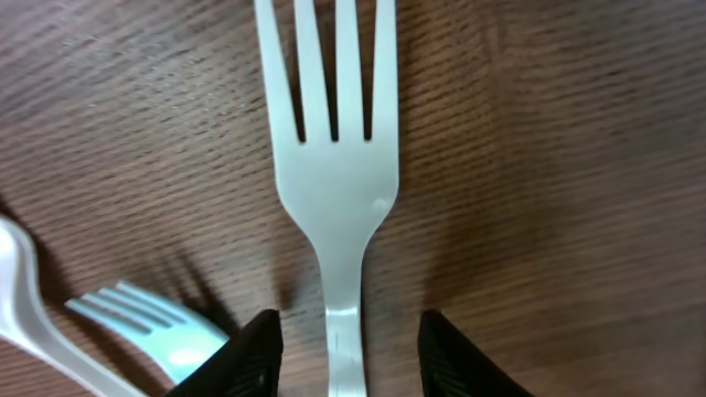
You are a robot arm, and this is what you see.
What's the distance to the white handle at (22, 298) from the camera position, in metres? Around 0.10 metres
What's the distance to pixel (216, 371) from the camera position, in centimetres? Around 6 centimetres
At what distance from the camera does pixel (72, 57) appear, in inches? Around 3 inches
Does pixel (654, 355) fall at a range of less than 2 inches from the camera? No
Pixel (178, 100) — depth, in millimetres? Around 78 millimetres
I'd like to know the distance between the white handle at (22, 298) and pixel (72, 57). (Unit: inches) Around 3 inches
